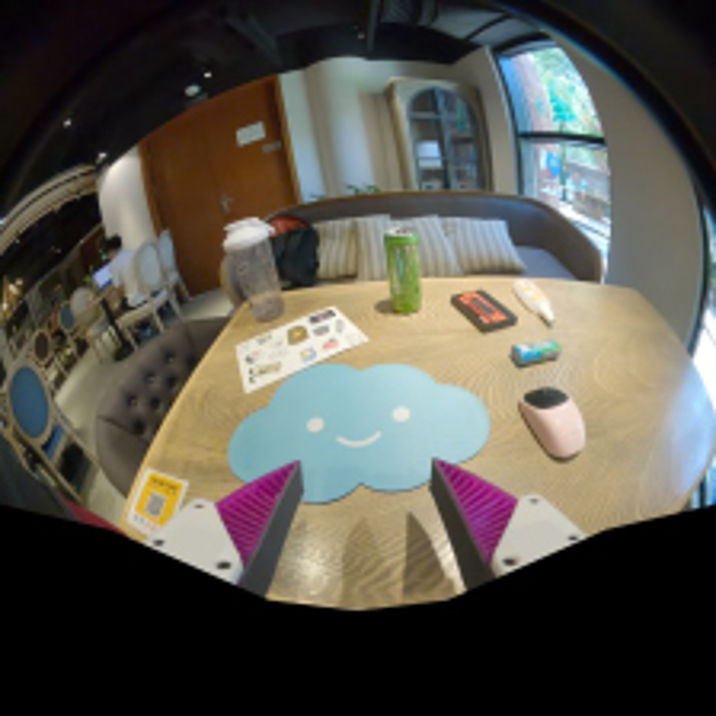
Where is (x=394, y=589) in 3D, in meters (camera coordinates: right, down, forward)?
(0.031, 0.199, 0.174)

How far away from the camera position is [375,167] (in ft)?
7.564

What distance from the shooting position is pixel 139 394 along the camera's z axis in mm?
591

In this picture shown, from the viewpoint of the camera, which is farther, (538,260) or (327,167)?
(327,167)

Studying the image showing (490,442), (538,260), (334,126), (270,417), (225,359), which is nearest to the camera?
(490,442)

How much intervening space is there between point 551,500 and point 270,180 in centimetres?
324.8

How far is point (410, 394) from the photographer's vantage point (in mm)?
352

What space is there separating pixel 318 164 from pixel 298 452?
114.29 inches

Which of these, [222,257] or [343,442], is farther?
[222,257]

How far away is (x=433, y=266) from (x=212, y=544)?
1.202 meters

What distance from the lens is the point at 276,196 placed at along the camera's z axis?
256.8cm

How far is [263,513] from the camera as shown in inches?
3.88

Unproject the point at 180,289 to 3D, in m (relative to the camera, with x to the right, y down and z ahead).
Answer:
(-2.206, -0.843, 2.882)

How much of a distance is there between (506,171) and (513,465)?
98.89 inches

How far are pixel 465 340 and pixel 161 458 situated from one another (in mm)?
503

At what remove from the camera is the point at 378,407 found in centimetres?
34.4

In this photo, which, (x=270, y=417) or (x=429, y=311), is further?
(x=429, y=311)

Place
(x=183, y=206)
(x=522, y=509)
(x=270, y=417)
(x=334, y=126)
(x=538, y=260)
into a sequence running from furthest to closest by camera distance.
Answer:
(x=183, y=206) > (x=334, y=126) > (x=538, y=260) > (x=270, y=417) > (x=522, y=509)

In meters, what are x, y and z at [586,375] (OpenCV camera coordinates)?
(0.344, 0.028, 0.314)

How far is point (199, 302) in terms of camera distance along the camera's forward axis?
2.852 metres

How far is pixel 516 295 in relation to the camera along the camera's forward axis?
1.672 feet

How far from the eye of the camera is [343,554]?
208mm

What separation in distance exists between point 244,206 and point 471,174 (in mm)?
2428
